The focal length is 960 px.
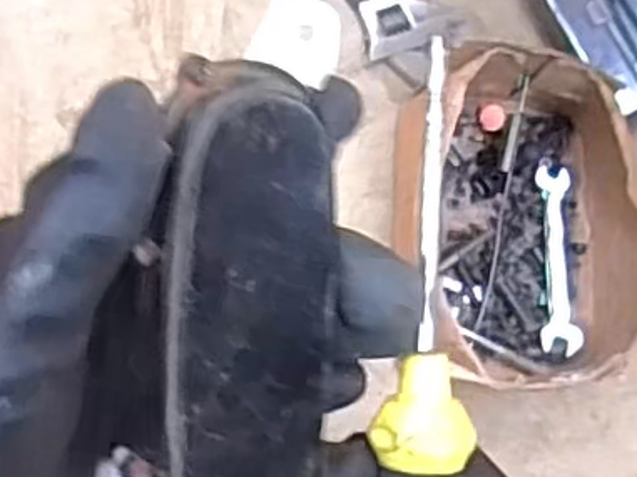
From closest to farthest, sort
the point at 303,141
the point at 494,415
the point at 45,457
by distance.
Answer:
the point at 45,457 → the point at 303,141 → the point at 494,415

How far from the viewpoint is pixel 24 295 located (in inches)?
6.99

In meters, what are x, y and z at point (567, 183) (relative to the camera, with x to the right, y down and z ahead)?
(0.177, -0.039, 0.713)

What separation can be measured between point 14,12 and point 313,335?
507 mm

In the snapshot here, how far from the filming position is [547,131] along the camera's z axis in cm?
73.5

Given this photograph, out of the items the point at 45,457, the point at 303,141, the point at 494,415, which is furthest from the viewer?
the point at 494,415

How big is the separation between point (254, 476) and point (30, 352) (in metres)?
0.076

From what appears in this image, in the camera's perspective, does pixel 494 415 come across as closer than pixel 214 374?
No

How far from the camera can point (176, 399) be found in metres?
0.214

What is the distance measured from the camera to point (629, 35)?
699 mm

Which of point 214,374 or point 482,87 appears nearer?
point 214,374

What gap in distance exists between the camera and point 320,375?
0.240 m

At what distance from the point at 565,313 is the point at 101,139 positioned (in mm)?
566

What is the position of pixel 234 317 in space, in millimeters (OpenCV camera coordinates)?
(-19, 18, 218)

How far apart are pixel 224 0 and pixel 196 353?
20.63 inches

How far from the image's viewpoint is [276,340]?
0.229m

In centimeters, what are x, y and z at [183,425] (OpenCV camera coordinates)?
(-3.1, 4.3, 21.5)

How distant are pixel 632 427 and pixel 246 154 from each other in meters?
0.597

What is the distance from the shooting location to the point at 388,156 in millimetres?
705

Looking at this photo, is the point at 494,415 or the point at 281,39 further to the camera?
the point at 494,415

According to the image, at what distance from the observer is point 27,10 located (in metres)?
0.660

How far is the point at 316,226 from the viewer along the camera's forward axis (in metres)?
0.228
